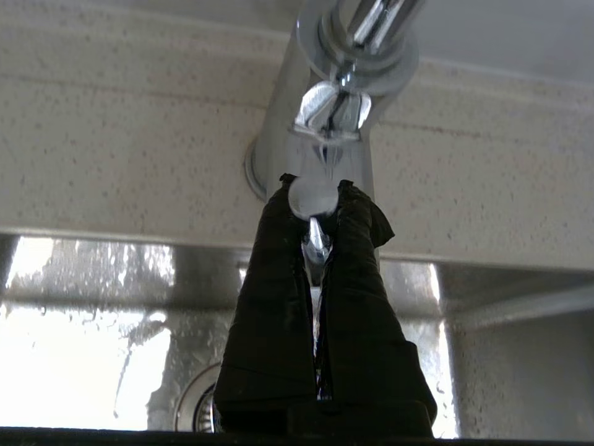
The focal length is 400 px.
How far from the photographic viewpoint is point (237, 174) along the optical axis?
0.241 m

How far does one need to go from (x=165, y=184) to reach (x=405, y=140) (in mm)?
160

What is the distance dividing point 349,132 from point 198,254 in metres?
0.119

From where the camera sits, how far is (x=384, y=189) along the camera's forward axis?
0.267 m

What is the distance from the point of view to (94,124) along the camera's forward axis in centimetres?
22.8

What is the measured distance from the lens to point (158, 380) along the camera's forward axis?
0.377 meters

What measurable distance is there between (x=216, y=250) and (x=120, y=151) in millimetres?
80

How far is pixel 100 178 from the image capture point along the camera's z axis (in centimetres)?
22.0

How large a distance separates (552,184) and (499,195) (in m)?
0.045

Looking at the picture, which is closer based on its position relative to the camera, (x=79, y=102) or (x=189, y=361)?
(x=79, y=102)

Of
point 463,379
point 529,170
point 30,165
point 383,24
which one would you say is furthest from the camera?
point 463,379

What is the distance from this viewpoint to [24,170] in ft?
0.693

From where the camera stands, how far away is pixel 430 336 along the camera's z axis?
17.41 inches

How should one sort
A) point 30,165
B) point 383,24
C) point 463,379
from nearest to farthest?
1. point 383,24
2. point 30,165
3. point 463,379

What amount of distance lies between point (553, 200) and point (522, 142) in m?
0.045

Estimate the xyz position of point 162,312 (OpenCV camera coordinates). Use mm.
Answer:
(-131, 87, 388)

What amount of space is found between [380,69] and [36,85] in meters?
0.198

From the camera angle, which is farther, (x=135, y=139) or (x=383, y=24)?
(x=135, y=139)

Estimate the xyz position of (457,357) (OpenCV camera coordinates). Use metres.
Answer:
(0.165, 0.138, 0.429)

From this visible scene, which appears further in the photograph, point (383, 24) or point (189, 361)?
point (189, 361)

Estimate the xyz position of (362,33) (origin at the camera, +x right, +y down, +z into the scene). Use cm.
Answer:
(2.2, -6.5, 14.2)

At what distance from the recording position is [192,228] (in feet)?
0.739

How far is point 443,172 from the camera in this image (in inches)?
10.96
